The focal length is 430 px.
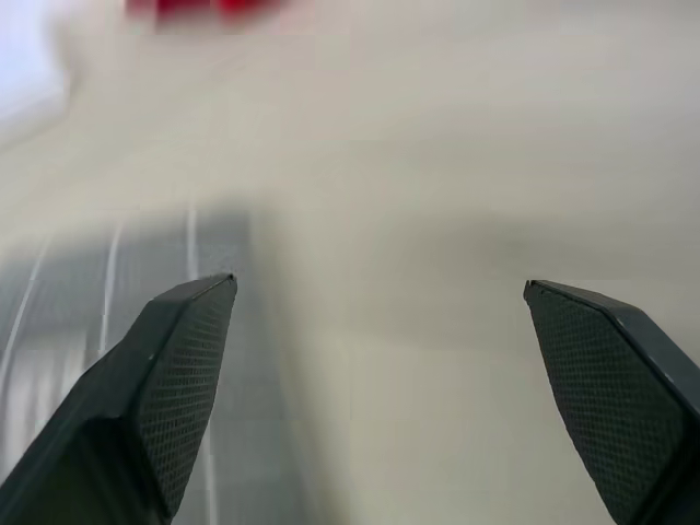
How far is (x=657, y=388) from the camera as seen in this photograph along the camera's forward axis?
0.199 feet

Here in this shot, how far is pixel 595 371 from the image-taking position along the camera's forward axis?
0.248 ft

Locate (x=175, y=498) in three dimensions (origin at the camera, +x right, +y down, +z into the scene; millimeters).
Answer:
(-28, 38, 69)

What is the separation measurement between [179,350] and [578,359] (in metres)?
0.072

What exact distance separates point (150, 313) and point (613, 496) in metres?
0.082

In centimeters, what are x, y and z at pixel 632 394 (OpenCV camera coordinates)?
(4.4, 2.0, 6.6)

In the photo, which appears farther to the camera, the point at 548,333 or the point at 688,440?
the point at 548,333

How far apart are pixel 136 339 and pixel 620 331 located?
0.077 m

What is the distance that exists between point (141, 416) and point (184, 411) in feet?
0.043

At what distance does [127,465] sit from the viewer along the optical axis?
0.060 meters

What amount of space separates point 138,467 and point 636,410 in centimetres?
7.4

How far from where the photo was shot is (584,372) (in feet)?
0.260

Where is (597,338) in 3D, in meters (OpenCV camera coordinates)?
(0.043, 0.013, 0.074)

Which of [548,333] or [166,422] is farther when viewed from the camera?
[548,333]

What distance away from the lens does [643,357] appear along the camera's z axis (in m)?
0.064

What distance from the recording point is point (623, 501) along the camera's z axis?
68mm

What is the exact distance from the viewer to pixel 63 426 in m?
0.055

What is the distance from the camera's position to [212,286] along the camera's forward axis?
0.282 ft

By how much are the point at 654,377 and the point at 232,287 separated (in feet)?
0.273

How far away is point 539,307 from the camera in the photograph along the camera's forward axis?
0.319 ft
